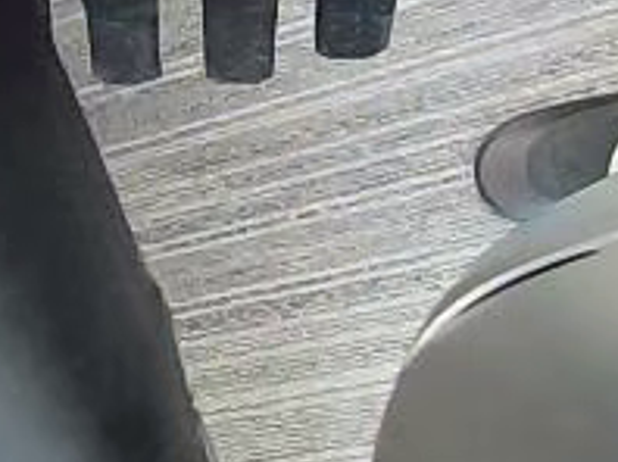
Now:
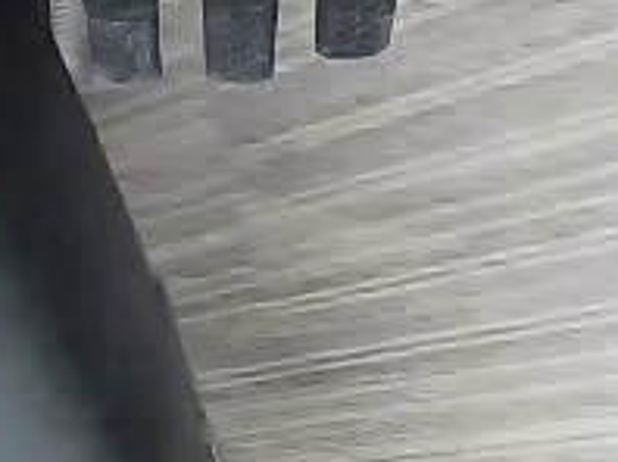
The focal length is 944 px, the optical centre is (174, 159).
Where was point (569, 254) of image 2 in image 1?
[382, 203]
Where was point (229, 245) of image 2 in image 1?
hidden
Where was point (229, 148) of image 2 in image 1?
hidden
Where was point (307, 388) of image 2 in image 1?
hidden
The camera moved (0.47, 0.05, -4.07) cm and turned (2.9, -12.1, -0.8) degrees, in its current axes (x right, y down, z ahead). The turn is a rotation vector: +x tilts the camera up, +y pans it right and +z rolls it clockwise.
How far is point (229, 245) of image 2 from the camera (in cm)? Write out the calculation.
Same point in image 1: hidden, so can't triangulate
Estimated depth ≈ 68.0 cm
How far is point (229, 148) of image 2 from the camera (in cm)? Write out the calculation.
Same point in image 1: hidden, so can't triangulate
Estimated depth ≈ 68.5 cm
